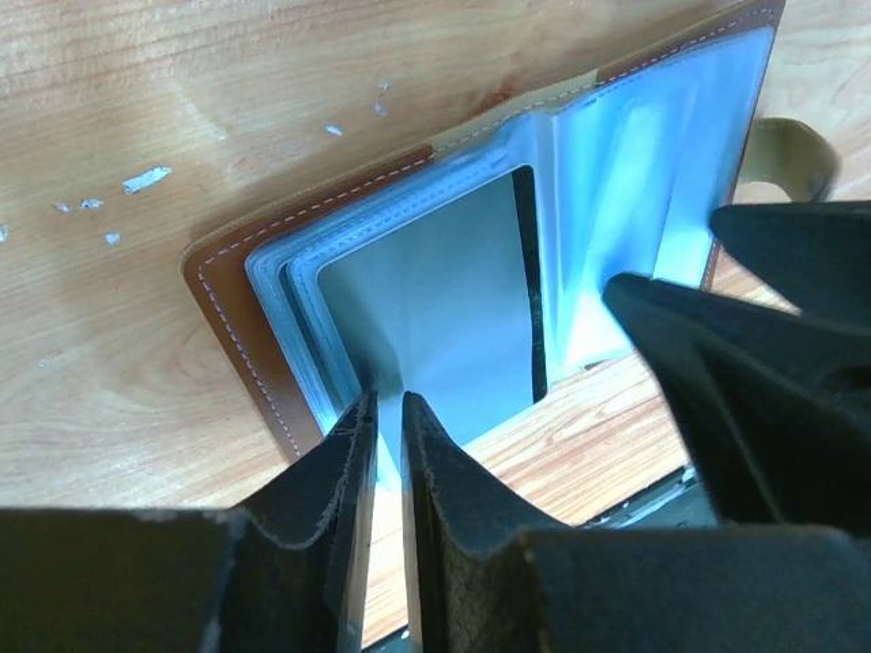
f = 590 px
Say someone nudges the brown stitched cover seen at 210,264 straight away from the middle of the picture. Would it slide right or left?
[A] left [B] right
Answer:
[A] left
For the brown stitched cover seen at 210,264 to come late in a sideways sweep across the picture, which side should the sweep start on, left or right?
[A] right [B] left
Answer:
[A] right
